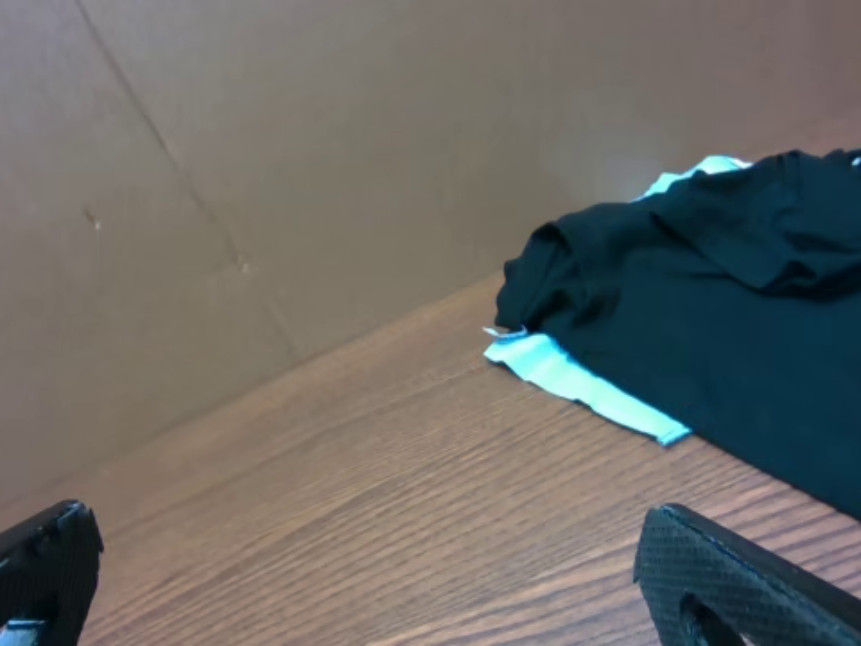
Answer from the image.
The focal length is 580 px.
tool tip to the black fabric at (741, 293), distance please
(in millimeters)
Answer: Estimated at 362 millimeters.
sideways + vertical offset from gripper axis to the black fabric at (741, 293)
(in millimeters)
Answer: The gripper should go 234 millimeters right and 64 millimeters down.
